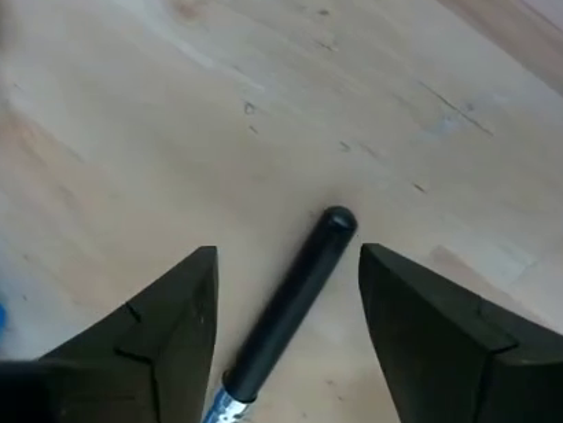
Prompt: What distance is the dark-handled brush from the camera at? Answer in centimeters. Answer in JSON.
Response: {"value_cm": 12.3}

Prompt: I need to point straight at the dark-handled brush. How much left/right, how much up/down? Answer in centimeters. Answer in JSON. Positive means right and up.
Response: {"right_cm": -0.2, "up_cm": -1.7}

